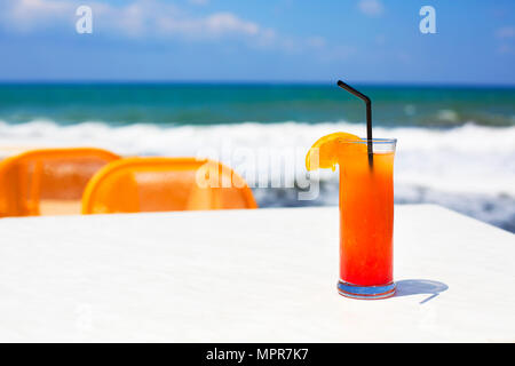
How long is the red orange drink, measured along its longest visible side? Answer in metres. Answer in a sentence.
It comes to about 0.167 metres.

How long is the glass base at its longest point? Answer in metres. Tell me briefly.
Estimated 0.058 metres.

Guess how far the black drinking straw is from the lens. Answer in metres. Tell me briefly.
About 0.955 metres from the camera.

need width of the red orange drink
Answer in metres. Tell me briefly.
0.054 metres wide.

